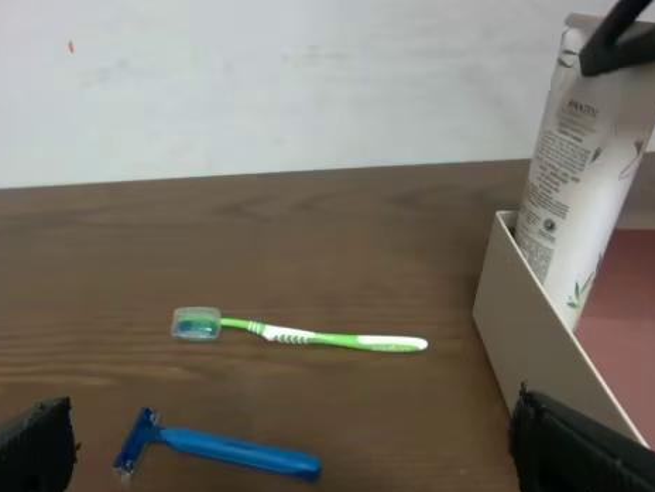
Query: Suppose the tube gets bumped leftward in the photo. Does that move it toward the centre?
Result: yes
Query: If this photo were printed and then turned round through a full circle, which side would the tube be on, left or right?
Result: right
